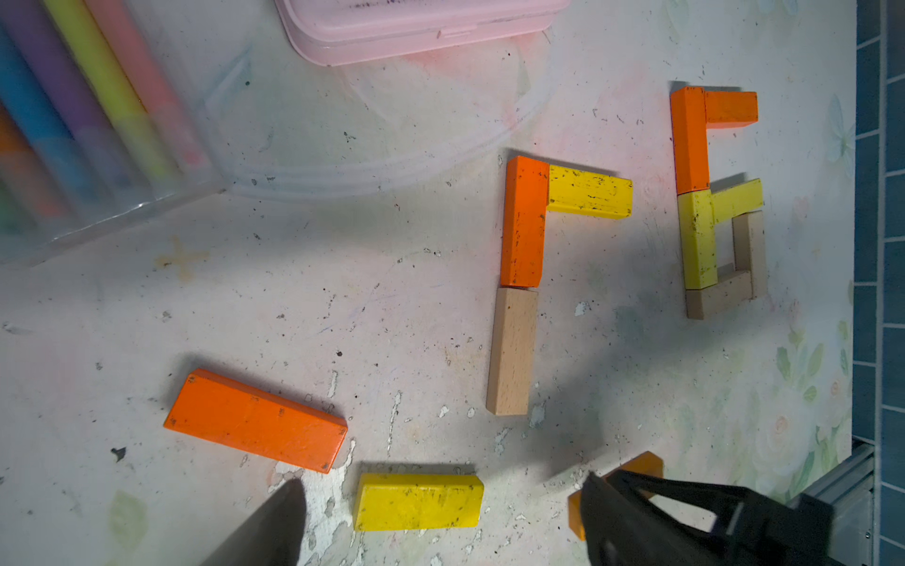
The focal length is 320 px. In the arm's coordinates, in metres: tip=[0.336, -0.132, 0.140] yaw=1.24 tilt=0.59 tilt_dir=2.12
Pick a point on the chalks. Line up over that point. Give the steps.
Chalks: pixel (74, 123)
Going straight down, the gripper lands at: (369, 377)
Error right in the image ≈ -0.132 m
Error up in the image ≈ 0.126 m
Image right, in the arm's axes = (cos(yaw), sin(yaw)) = (cos(1.24), sin(1.24)) = (0.325, 0.946)
Image up, in the arm's axes = (-sin(yaw), cos(yaw)) = (-0.946, 0.325)
Move = error right · image right + error up · image up = -0.132 · (0.325, 0.946) + 0.126 · (-0.946, 0.325) = (-0.162, -0.084) m
Goal = tip + move = (0.336, -0.132) + (-0.162, -0.084) = (0.174, -0.216) m
Distance to move = √((-0.162)² + (-0.084)²) = 0.182 m
Lined up to begin with (within 0.02 m)? 0.182 ≥ 0.02, so no
